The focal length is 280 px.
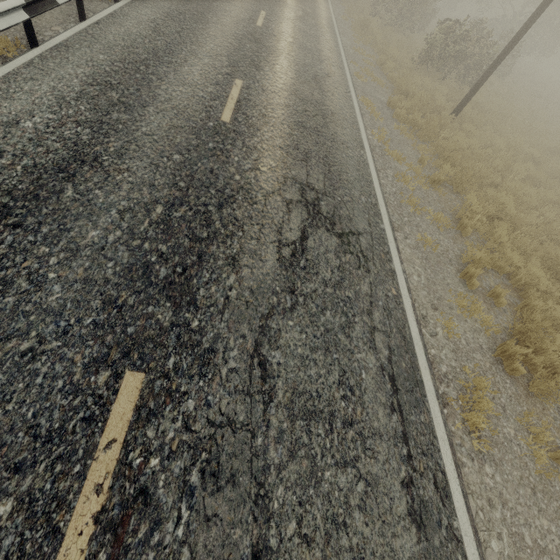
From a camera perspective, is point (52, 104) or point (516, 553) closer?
point (516, 553)

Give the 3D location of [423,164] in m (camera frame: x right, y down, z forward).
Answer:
(4.26, -3.43, 8.34)

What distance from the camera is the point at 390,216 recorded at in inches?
243

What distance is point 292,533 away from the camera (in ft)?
7.91

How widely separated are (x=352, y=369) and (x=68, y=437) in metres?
2.91

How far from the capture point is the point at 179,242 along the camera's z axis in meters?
3.71

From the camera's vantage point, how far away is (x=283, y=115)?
6.76 m

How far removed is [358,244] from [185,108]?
436 cm

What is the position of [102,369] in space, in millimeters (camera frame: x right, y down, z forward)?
(-1661, 841, 2625)

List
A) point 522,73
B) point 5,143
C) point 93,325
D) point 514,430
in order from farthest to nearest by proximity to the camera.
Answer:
point 522,73 → point 514,430 → point 5,143 → point 93,325

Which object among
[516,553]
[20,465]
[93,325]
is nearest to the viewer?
[20,465]

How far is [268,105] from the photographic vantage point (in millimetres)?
6809

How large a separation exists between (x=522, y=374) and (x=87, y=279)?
633 cm

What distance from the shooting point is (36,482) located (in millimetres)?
2088

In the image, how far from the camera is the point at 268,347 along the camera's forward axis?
10.8 ft

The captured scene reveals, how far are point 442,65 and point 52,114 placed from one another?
1995 centimetres

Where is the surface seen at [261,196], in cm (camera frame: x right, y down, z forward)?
(-32, -143, 479)

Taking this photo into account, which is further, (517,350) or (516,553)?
(517,350)

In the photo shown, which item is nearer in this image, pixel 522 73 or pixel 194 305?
pixel 194 305

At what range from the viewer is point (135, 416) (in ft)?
8.21

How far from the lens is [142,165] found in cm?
430

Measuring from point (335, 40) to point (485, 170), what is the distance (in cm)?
944

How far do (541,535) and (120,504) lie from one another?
15.4ft
